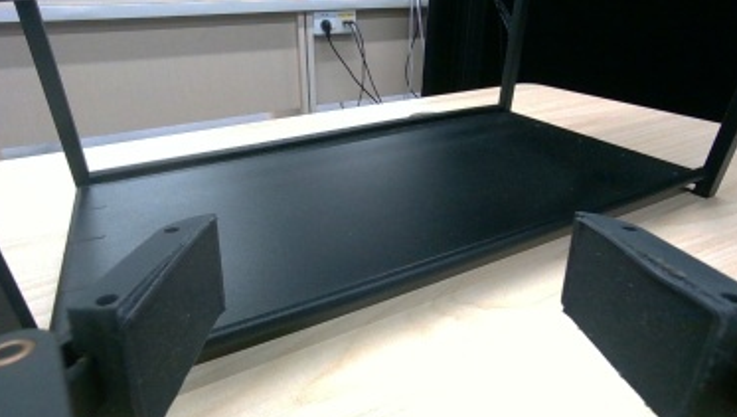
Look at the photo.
Give an estimate of the distance between the spot at (36, 129) and the spot at (135, 28). Use inches. Leave out the unit. 15.2
Estimate the distance from the camera to the spot at (80, 20). Use inches. Leave out the unit. 42.6
From where this photo was taken, how far away is the spot at (40, 127), in inches? Leave out the unit. 44.7
How long would a straight line from the spot at (40, 127) to the spot at (87, 117) be, in inches? Leave out the unit. 4.7
Would you say the spot at (36, 129) or the spot at (546, 394) is farther from the camera? spot at (36, 129)
In three-dimensional space, how far apart are the spot at (327, 48) and the spot at (80, 20), in inches? Leave out the unit. 27.9
What's the camera depth reading for the spot at (135, 28), in inches? Leave out the unit. 45.2
